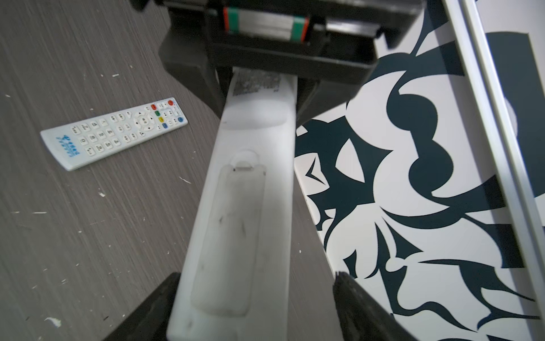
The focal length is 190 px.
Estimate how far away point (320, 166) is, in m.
0.58
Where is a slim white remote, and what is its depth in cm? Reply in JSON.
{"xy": [80, 142], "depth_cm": 23.9}
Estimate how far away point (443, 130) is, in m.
0.39
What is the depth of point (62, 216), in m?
0.23
